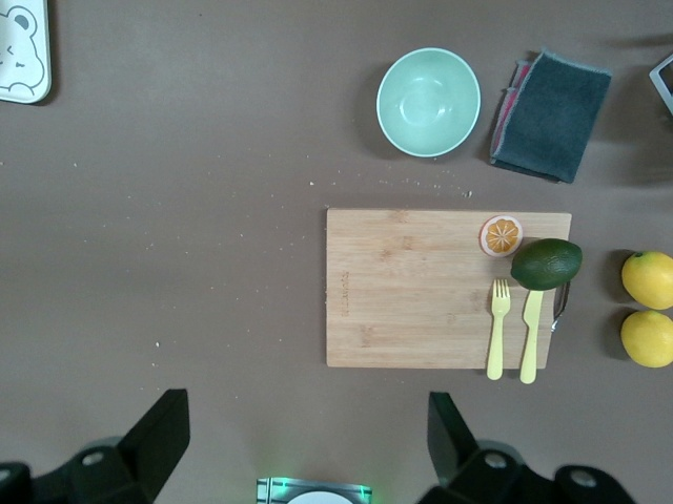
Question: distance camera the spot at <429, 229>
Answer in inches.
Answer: 21.6 in

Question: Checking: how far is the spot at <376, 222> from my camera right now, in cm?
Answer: 54.8 cm

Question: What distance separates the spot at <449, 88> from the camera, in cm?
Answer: 49.1 cm

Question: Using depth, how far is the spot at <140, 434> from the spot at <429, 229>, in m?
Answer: 0.475 m

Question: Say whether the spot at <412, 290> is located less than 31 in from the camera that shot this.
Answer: yes

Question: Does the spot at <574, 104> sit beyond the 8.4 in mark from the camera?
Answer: yes

